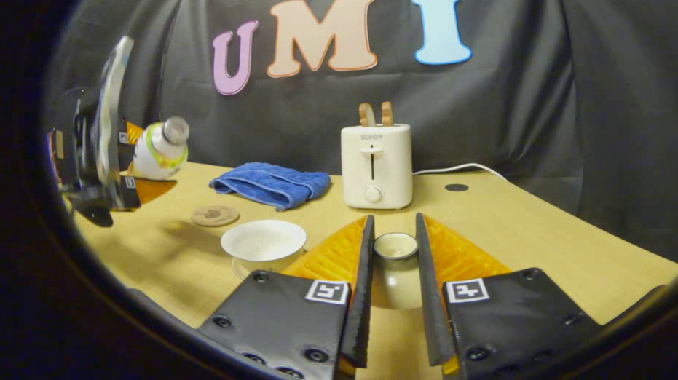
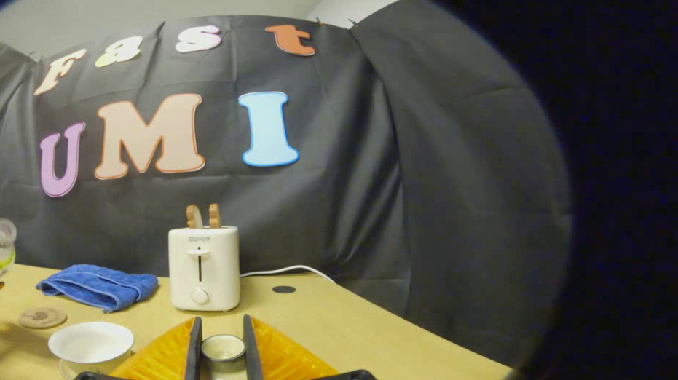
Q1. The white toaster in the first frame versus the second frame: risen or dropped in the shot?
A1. Risen.

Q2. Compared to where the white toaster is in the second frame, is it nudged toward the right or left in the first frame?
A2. Right.

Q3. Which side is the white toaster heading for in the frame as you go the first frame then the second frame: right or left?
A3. Left.

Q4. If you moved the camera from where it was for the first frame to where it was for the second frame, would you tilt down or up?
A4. Up.

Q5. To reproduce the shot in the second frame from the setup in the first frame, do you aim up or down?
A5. Up.

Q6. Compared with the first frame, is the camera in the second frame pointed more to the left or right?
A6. Right.

